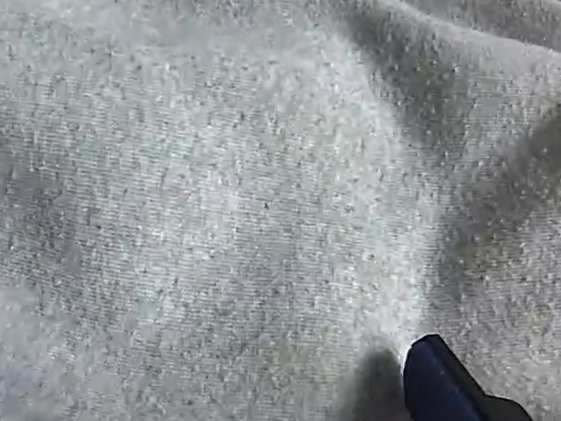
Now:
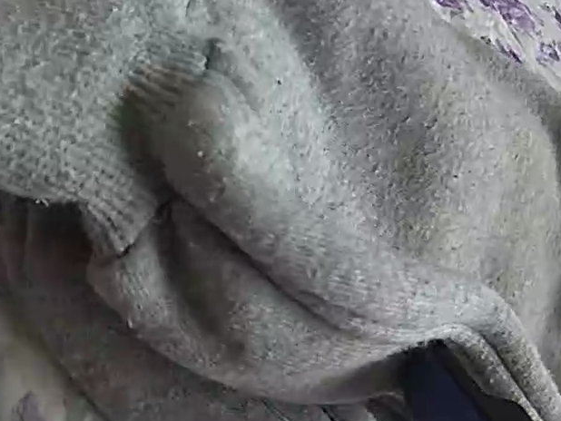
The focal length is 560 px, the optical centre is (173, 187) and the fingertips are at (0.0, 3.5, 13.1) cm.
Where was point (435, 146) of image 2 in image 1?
[57, 187]
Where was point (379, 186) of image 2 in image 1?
[24, 262]
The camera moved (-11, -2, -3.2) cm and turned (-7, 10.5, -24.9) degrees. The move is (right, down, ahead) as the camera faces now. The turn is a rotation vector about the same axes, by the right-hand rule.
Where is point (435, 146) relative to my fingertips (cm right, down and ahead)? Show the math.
Same point in image 1: (57, 187)
Lens distortion: noticeable, but triangulation still works here
Corrected for the turn = (57, 187) rotated by (7, -10.5, 24.9) degrees = (-28, 43)
Shift in x = -28 - 435 = -463 px
Pixels from centre = -28 - 173 = -201 px
Depth = (focal length * move right - pixels from centre * move ahead) / shift = (560 * (-11) - (-201) * (-3.2)) / (-463) = (-6160 - 643.2) / (-463) = -6803.2 / (-463) = 14.7 cm
Right of the camera ~ 7.5 cm
Down from the camera ~ -1.2 cm
Offset = (right, down, depth) - fingertips = (7.5, -1.2, 14.7) - (0.0, 3.5, 13.1) = (7.5, -4.7, 1.6) cm
Is that point where the fingertips would close? no
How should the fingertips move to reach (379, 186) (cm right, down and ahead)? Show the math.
Same point in image 1: (24, 262)
Lens distortion: small
Corrected for the turn = (24, 262) rotated by (7, -10.5, 24.9) degrees = (-94, 101)
Shift in x = -94 - 379 = -473 px
Pixels from centre = -94 - 173 = -267 px
Depth = (focal length * move right - pixels from centre * move ahead) / shift = (560 * (-11) - (-267) * (-3.2)) / (-473) = (-6160 - 854.4) / (-473) = -7014.4 / (-473) = 14.8 cm
Right of the camera ~ 5.7 cm
Down from the camera ~ 0.0 cm
Offset = (right, down, depth) - fingertips = (5.7, 0.0, 14.8) - (0.0, 3.5, 13.1) = (5.7, -3.5, 1.7) cm
Is that point where the fingertips would close? no
